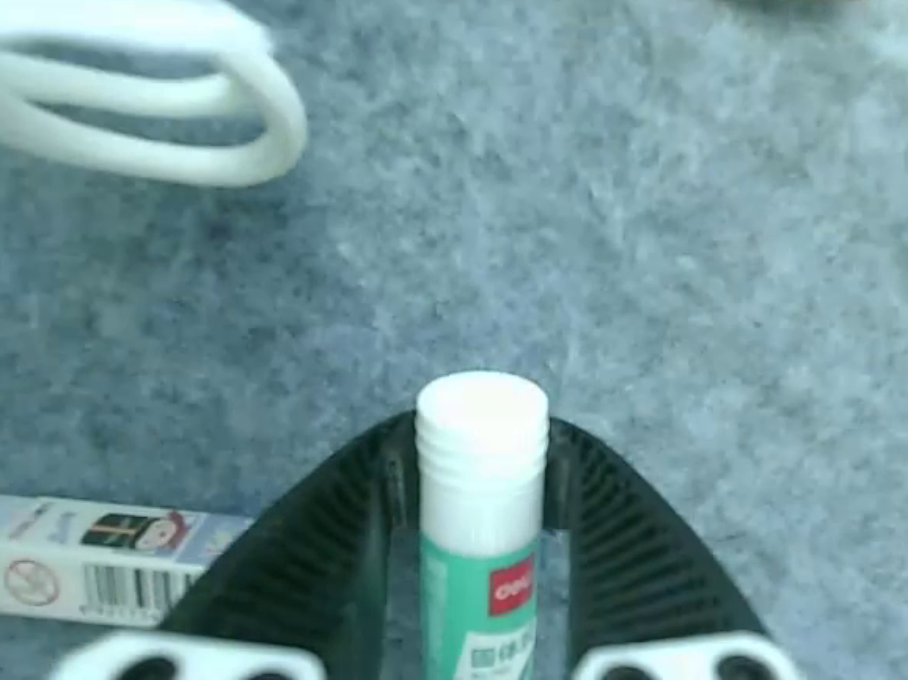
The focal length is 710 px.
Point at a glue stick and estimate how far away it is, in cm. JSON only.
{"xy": [484, 476], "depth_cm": 11.0}
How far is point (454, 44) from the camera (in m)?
0.120
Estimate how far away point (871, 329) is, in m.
0.132
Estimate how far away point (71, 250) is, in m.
0.130
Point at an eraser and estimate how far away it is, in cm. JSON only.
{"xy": [93, 558], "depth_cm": 12.7}
